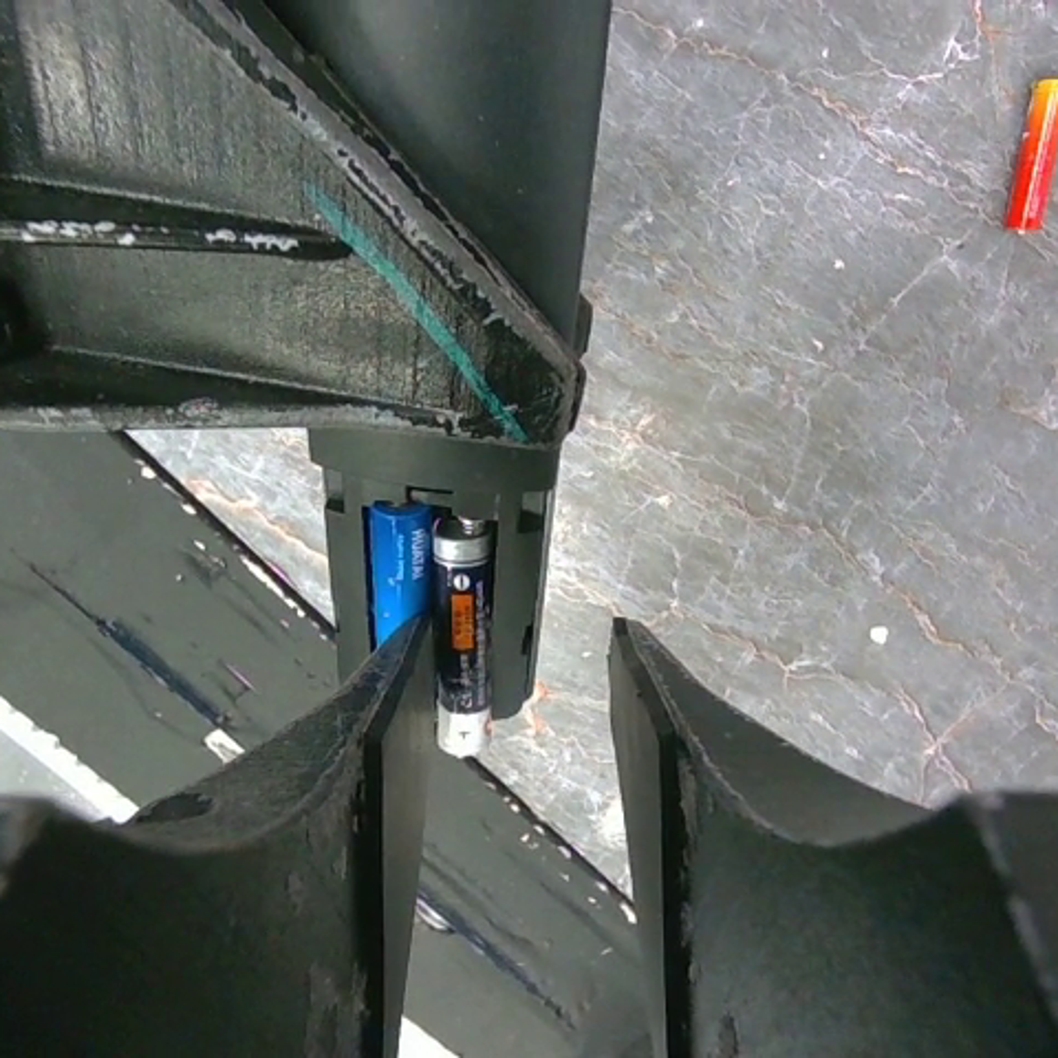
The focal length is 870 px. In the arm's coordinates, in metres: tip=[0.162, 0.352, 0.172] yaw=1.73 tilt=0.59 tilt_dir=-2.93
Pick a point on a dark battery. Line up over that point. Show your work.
Dark battery: at (463, 629)
Where the gripper would land: (518, 634)
Error right in the image ≈ -0.010 m
Error up in the image ≈ 0.002 m
Image right, in the arm's axes = (cos(yaw), sin(yaw)) = (cos(1.73), sin(1.73)) = (-0.159, 0.987)
Image up, in the arm's axes = (-sin(yaw), cos(yaw)) = (-0.987, -0.159)
Move = error right × image right + error up × image up = -0.010 × (-0.159, 0.987) + 0.002 × (-0.987, -0.159) = (0.000, -0.010) m
Target = tip + move = (0.162, 0.352) + (0.000, -0.010) = (0.162, 0.342) m
Length of the move = √(0.000² + (-0.010)²) = 0.010 m
Lined up before moving (within 0.02 m)? 0.010 < 0.02, so yes
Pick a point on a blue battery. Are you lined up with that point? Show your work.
Blue battery: at (402, 578)
Where the gripper would land: (518, 634)
Error right in the image ≈ -0.019 m
Error up in the image ≈ 0.012 m
Image right, in the arm's axes = (cos(yaw), sin(yaw)) = (cos(1.73), sin(1.73)) = (-0.159, 0.987)
Image up, in the arm's axes = (-sin(yaw), cos(yaw)) = (-0.987, -0.159)
Move = error right × image right + error up × image up = -0.019 × (-0.159, 0.987) + 0.012 × (-0.987, -0.159) = (-0.009, -0.021) m
Target = tip + move = (0.162, 0.352) + (-0.009, -0.021) = (0.153, 0.331) m
Length of the move = √((-0.009)² + (-0.021)²) = 0.023 m
Lined up (within 0.02 m)? 0.023 ≥ 0.02, so no
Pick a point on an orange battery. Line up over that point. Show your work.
Orange battery: at (1037, 153)
Where the gripper would land: (518, 634)
Error right in the image ≈ 0.154 m
Error up in the image ≈ 0.095 m
Image right, in the arm's axes = (cos(yaw), sin(yaw)) = (cos(1.73), sin(1.73)) = (-0.159, 0.987)
Image up, in the arm's axes = (-sin(yaw), cos(yaw)) = (-0.987, -0.159)
Move = error right × image right + error up × image up = 0.154 × (-0.159, 0.987) + 0.095 × (-0.987, -0.159) = (-0.118, 0.137) m
Target = tip + move = (0.162, 0.352) + (-0.118, 0.137) = (0.044, 0.489) m
Length of the move = √((-0.118)² + 0.137²) = 0.181 m
Lined up before moving (within 0.02 m)? 0.181 ≥ 0.02, so no
